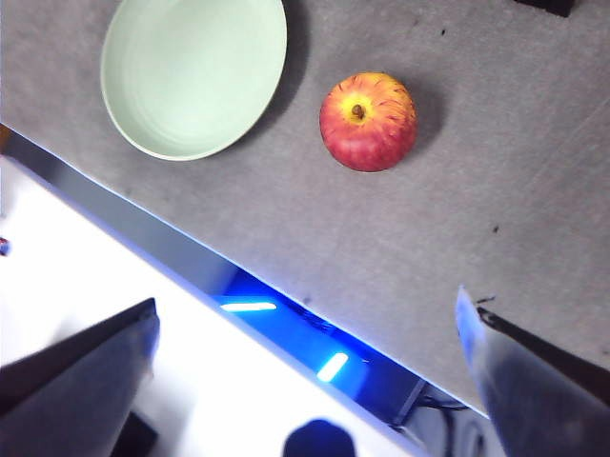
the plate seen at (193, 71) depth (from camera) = 16.5 inches.
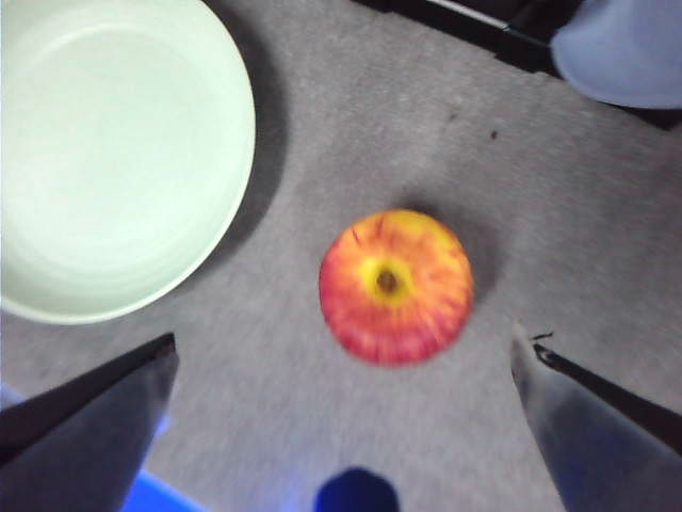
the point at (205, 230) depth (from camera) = 10.4 inches.
